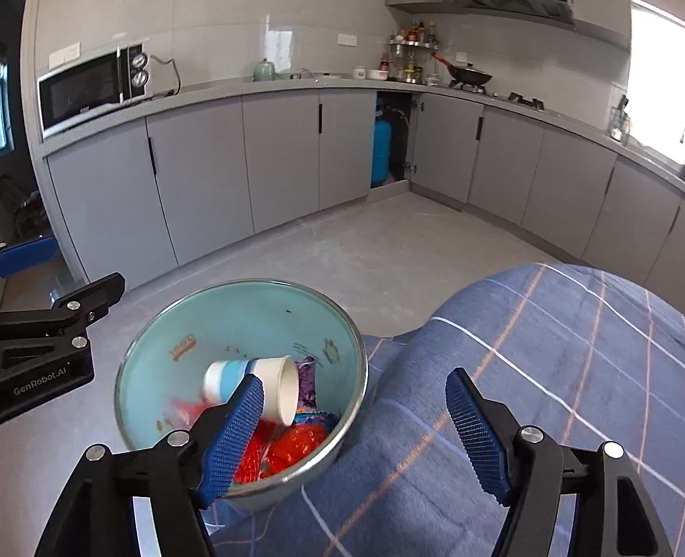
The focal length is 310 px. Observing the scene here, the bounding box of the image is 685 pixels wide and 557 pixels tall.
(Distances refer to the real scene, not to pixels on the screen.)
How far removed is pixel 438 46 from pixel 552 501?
2810 mm

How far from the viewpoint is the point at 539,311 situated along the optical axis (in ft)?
0.873

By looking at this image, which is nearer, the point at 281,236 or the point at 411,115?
the point at 281,236

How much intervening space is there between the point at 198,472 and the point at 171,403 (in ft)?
0.923

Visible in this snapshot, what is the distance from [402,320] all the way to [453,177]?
1183 millimetres

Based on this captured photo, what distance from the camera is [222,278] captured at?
1.299 metres

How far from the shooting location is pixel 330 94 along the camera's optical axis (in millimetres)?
1307

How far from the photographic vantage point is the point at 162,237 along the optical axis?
1.107 meters

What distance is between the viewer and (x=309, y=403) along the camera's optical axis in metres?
0.349

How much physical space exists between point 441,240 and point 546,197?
68.4 cm

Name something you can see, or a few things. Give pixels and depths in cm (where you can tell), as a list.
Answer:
- teal bowl (235,318): 33.6 cm
- crumpled red plastic bag (295,448): 26.9 cm
- plaid-covered table (581,394): 19.1 cm
- microwave (88,88)
- white paper cup (277,387)
- blue cylinder (381,151): 187.1 cm

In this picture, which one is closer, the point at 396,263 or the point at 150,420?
the point at 150,420

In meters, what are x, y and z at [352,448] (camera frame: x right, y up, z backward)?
(0.005, -0.104, -0.170)

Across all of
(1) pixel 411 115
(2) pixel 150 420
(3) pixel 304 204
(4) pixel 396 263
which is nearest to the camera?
(2) pixel 150 420

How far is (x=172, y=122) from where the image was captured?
903 mm

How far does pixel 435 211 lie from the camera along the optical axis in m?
1.921

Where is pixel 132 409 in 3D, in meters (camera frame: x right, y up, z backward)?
(-0.181, -0.108, -0.203)

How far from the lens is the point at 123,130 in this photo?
78.4cm
